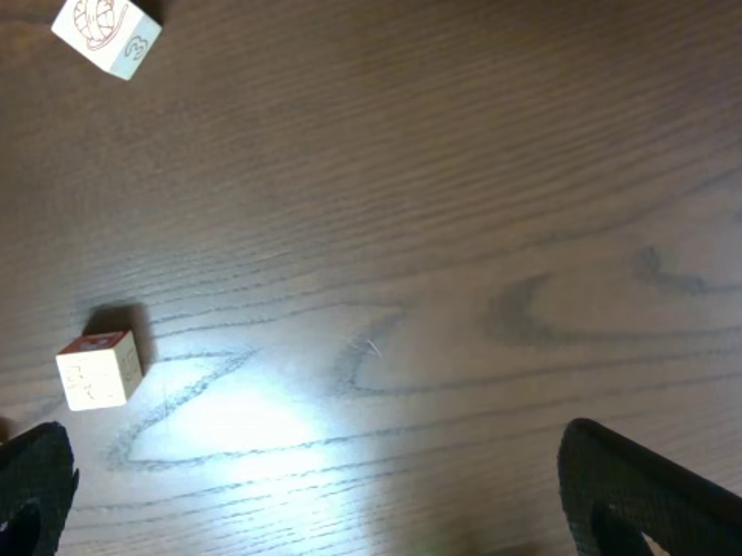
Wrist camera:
Should the end effector go left or right so it's aligned with the pale block at pixel (x=98, y=360)? Use a full sentence.

From the hand's current position, the pale block at pixel (x=98, y=360) is to the left.

Tool tip moves 310 mm along its heading. Still short of the pale block at pixel (x=98, y=360) afterwards?

no

